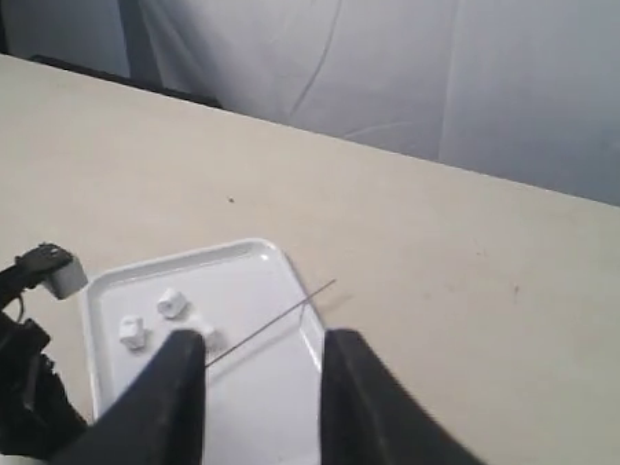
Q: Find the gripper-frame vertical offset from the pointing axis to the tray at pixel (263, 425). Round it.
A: You'd move 0.27 m down.
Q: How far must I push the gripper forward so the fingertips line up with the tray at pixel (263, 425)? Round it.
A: That'd be 0.32 m.
